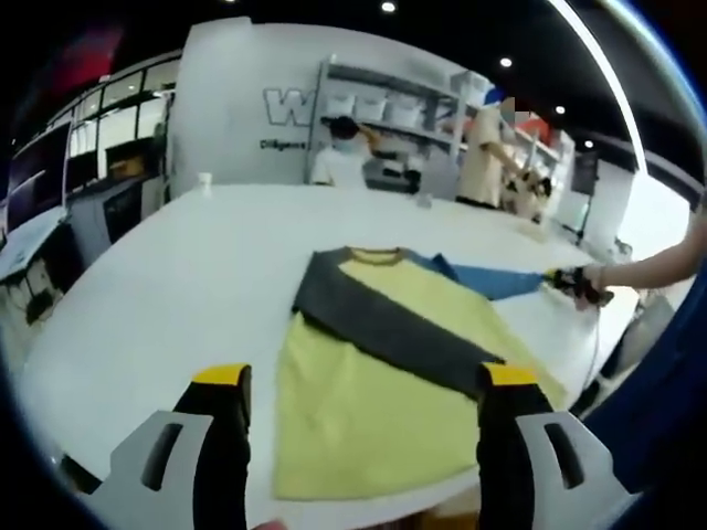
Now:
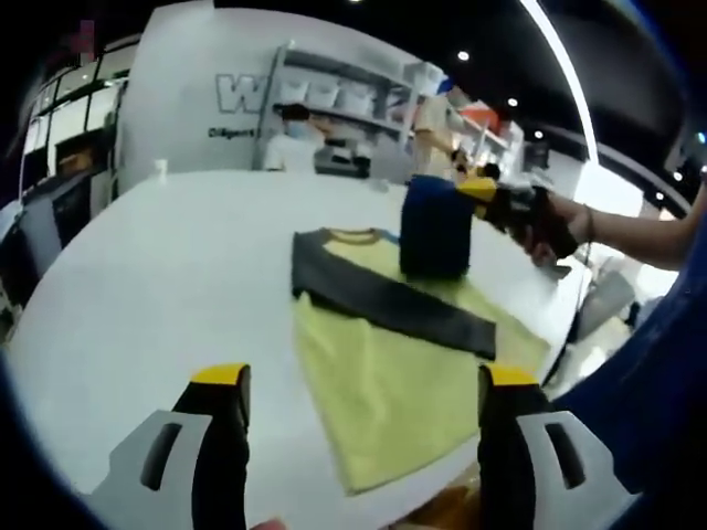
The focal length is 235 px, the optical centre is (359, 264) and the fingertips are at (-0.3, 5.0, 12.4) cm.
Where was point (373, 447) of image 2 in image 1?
[314, 468]
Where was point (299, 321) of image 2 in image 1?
[287, 340]
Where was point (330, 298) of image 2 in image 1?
[322, 321]
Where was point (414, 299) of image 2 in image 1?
[414, 327]
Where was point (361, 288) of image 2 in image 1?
[361, 312]
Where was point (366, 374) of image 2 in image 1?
[333, 399]
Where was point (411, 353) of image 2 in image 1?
[388, 383]
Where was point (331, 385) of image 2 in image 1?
[297, 406]
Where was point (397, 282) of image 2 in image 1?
[404, 307]
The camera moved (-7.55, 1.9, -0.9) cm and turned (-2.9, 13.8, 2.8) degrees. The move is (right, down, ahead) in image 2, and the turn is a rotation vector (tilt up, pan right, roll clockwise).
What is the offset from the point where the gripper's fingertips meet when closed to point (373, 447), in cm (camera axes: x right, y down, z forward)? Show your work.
In image 1: (314, 468)
Lens distortion: too large to triangulate
Depth by eye ~ 14.4 cm
Right of the camera ~ 1.2 cm
Down from the camera ~ 14.5 cm
Offset = (right, down, depth) - fingertips = (1.2, 14.5, 14.4) - (-0.3, 5.0, 12.4) = (1.5, 9.5, 2.0) cm
Is that point where the fingertips would close? no
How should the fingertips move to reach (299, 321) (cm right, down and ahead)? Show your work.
In image 1: (287, 340)
Lens distortion: small
Without the rotation = (287, 340) rotated by (2.9, -13.8, -2.8) degrees = (225, 340)
Parallax in x = 225 - 299 = -74 px
Pixels from centre = 225 - 359 = -134 px
Depth = (focal length * move right - pixels from centre * move ahead) / parallax = (235 * (-7.55) - (-134) * (-0.9)) / (-74) = (-1774.25 - 120.6) / (-74) = -1894.85 / (-74) = 25.6 cm
Right of the camera ~ -6.7 cm
Down from the camera ~ 6.5 cm
Offset = (right, down, depth) - fingertips = (-6.7, 6.5, 25.6) - (-0.3, 5.0, 12.4) = (-6.4, 1.5, 13.2) cm
Is that point where the fingertips would close? no
